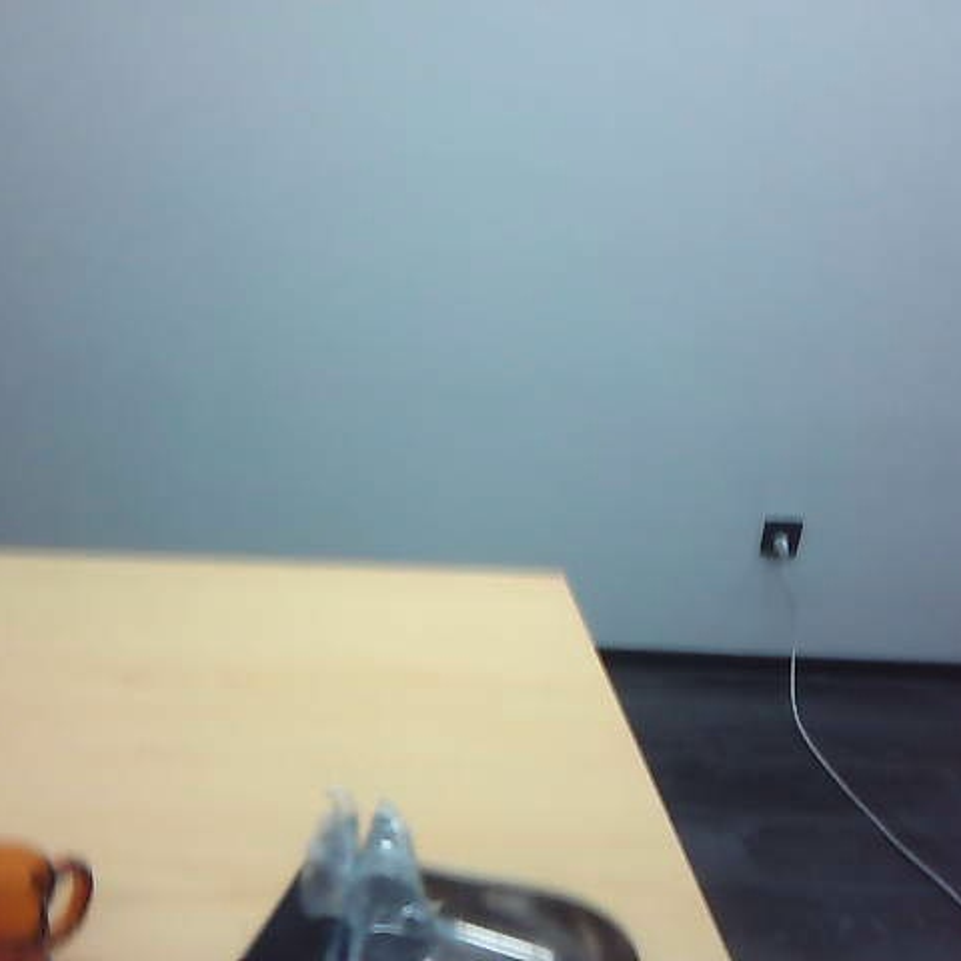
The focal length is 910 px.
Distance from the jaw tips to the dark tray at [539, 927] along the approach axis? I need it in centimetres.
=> 17.8
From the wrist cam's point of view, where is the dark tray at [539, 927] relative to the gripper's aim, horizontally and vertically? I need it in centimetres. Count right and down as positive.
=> (4.5, 29.8)
